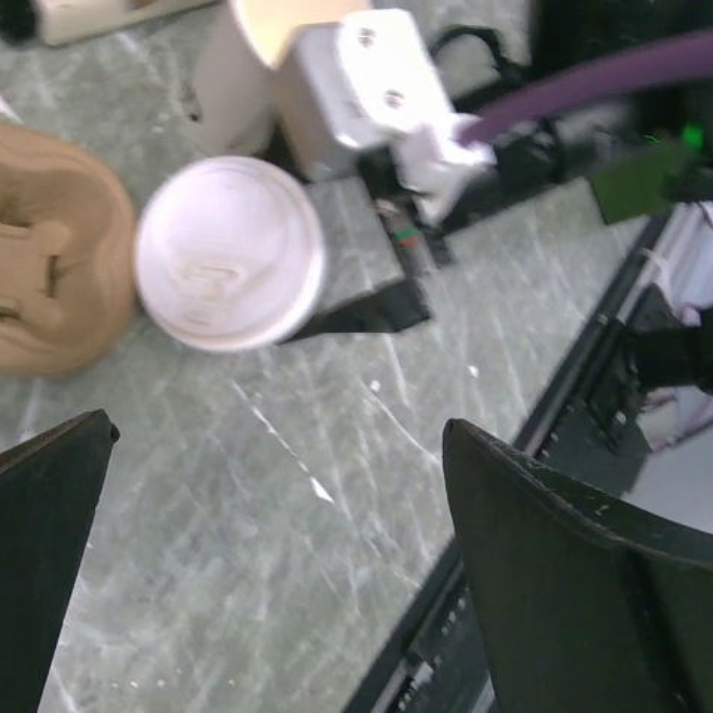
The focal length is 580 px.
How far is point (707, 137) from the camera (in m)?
0.217
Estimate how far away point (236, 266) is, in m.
0.256
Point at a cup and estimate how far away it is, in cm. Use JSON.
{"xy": [228, 95], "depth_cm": 32.0}
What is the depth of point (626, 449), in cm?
57.9
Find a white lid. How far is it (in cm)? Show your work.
Location: (230, 238)
Edge pixels: (230, 156), (230, 351)
Size in the image = 351 - 156 = 195 px
Physical size ≈ 8.6 cm
Distance from the camera = focal length · physical size / size in the image = 580 · 8.6 / 195 = 25.6 cm
